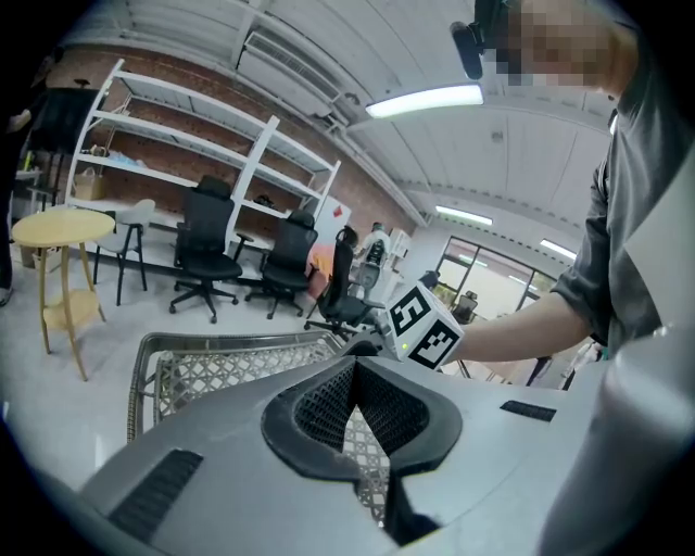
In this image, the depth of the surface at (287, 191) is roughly 2.3m.
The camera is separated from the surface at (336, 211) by 2.3m.
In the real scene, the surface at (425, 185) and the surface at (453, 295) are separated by 3.1m, point to point.
